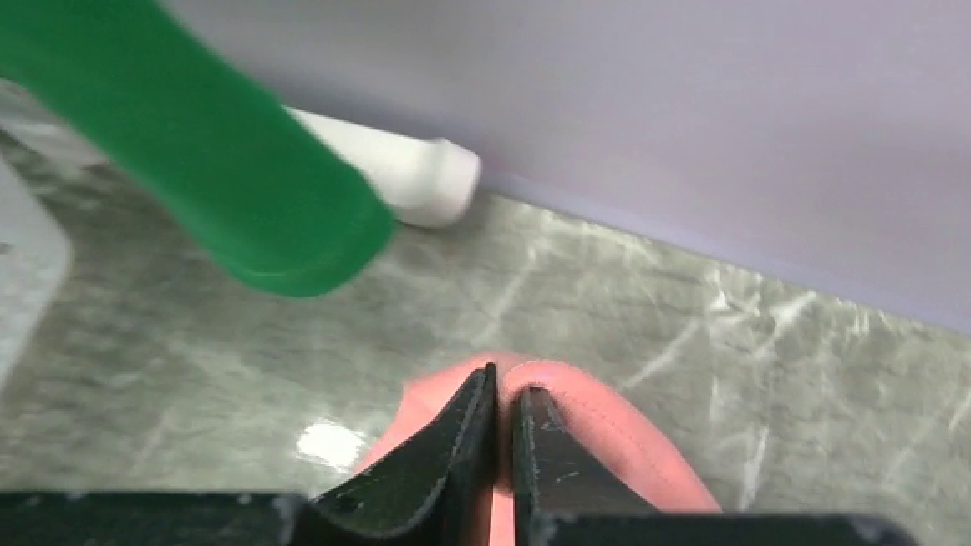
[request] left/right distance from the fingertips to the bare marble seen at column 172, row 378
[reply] That's 13.6 centimetres to the left.
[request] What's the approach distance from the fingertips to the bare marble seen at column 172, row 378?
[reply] I'd say 5.8 centimetres.
